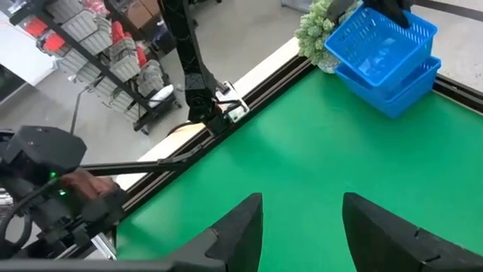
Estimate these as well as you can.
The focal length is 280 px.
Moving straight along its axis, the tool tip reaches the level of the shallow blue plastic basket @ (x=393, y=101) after 35.5 centimetres.
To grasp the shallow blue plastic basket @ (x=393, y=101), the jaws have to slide right.
